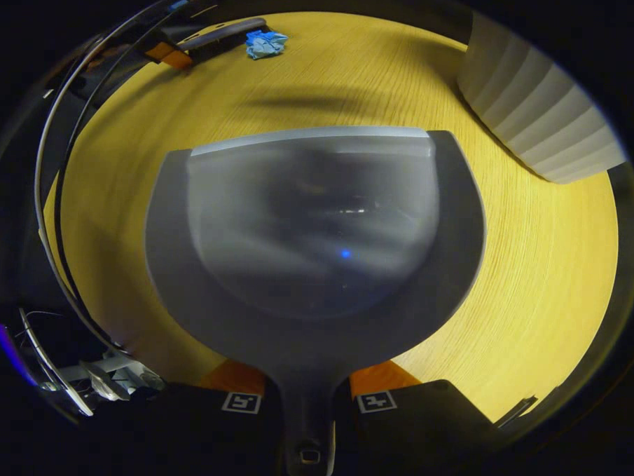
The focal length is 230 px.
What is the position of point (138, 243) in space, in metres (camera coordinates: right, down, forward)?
(-0.157, 0.005, 0.151)

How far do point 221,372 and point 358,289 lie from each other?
3.67 inches

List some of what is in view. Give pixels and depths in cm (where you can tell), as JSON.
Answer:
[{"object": "broom", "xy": [218, 33]}, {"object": "grey dustpan", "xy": [312, 228], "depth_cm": 13.8}, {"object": "blue paper", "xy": [265, 44]}, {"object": "white ribbed garbage bin", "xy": [533, 116]}]

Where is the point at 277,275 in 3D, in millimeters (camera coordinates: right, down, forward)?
(-25, 27, 135)

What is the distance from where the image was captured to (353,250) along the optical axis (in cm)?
13.4

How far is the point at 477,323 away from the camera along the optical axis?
11.2 centimetres

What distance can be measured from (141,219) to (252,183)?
11.6cm

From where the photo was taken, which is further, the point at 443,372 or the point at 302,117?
the point at 302,117

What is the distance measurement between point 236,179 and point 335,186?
6.8 centimetres

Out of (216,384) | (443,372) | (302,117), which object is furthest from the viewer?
(302,117)

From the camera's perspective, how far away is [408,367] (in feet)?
0.37

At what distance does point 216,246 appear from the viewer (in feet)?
0.46

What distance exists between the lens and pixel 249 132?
0.15 meters

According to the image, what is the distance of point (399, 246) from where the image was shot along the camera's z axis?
0.436 ft

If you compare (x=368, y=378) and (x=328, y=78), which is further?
(x=328, y=78)

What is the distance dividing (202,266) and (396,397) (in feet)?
0.46

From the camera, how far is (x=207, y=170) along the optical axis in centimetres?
14.3

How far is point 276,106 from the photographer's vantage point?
15.6 cm
